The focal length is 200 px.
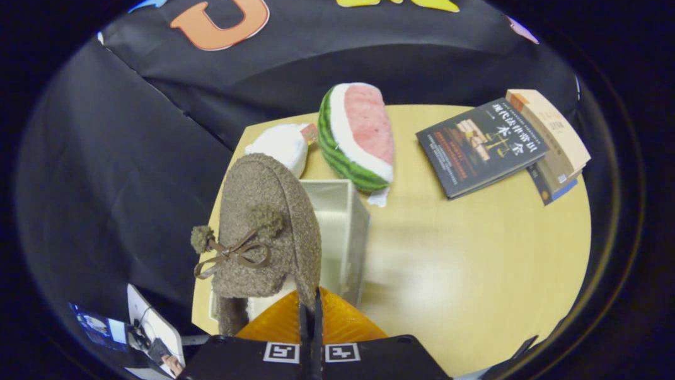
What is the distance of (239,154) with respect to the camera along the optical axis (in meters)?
0.626

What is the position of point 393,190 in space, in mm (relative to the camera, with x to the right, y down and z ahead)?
(117, 1, 414)

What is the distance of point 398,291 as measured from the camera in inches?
12.22

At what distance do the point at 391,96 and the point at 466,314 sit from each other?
2.278 ft

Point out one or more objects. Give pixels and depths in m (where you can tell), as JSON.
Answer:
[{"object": "brown fuzzy shoe", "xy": [261, 222]}, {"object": "round wooden table", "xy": [476, 260], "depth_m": 0.294}, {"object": "watermelon-slice plush", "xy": [357, 135], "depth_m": 0.346}, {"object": "open white storage box", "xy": [350, 222], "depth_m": 0.251}, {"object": "stand", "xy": [151, 336]}]

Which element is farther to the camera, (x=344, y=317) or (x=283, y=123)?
(x=283, y=123)

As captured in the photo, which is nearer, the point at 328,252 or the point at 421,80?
the point at 328,252

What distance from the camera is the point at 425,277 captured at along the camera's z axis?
1.017 feet

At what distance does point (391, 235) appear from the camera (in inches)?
14.51

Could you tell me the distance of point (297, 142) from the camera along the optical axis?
43.8cm

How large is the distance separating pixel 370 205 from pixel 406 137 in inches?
8.83

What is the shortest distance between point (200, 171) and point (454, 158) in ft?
3.218

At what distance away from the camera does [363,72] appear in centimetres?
50.7

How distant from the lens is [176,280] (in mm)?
709

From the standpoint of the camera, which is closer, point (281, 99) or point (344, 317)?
point (344, 317)

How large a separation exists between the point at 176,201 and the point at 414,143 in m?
0.969

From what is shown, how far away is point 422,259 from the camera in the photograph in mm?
328

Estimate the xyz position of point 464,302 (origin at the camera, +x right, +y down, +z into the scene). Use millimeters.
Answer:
(242, 228, 258)
